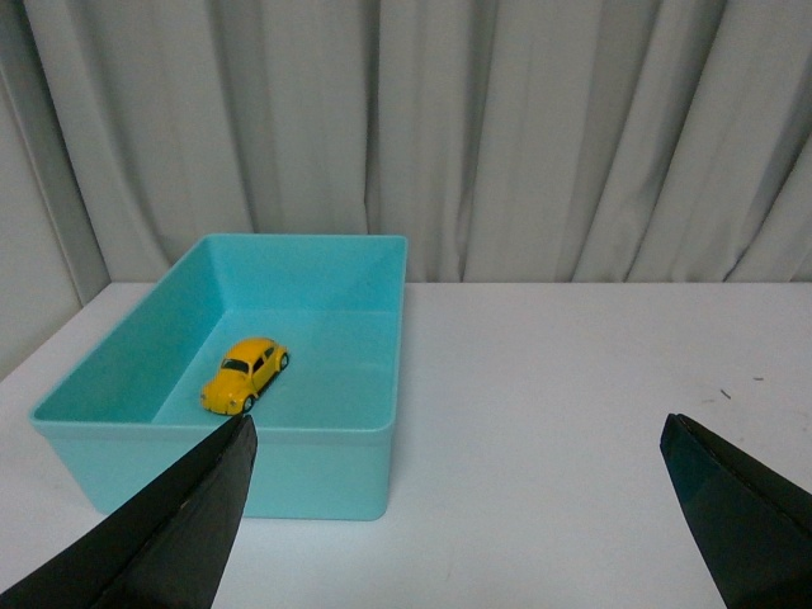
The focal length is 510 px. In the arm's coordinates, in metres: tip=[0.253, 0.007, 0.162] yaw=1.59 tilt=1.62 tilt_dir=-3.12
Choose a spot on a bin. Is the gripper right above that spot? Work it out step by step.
Bin: at (317, 470)
Going straight down, the gripper lands: below the image
Error right in the image ≈ -0.063 m
Error up in the image ≈ 0.167 m
Image right, in the arm's axes = (cos(yaw), sin(yaw)) = (cos(1.59), sin(1.59)) = (-0.019, 1.000)
Image up, in the arm's axes = (-sin(yaw), cos(yaw)) = (-1.000, -0.019)
Move = error right × image right + error up × image up = -0.063 × (-0.019, 1.000) + 0.167 × (-1.000, -0.019) = (-0.166, -0.066) m
Target = tip + move = (0.253, 0.007) + (-0.166, -0.066) = (0.087, -0.059) m
Length of the move = √((-0.166)² + (-0.066)²) = 0.179 m
Lined up (within 0.02 m)? 0.179 ≥ 0.02, so no
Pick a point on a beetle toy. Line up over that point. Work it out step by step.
Beetle toy: at (245, 373)
Going straight down, the gripper lands: below the image
Error right in the image ≈ -0.149 m
Error up in the image ≈ 0.297 m
Image right, in the arm's axes = (cos(yaw), sin(yaw)) = (cos(1.59), sin(1.59)) = (-0.019, 1.000)
Image up, in the arm's axes = (-sin(yaw), cos(yaw)) = (-1.000, -0.019)
Move = error right × image right + error up × image up = -0.149 × (-0.019, 1.000) + 0.297 × (-1.000, -0.019) = (-0.294, -0.155) m
Target = tip + move = (0.253, 0.007) + (-0.294, -0.155) = (-0.041, -0.148) m
Length of the move = √((-0.294)² + (-0.155)²) = 0.332 m
Already lined up (within 0.02 m)? 0.332 ≥ 0.02, so no
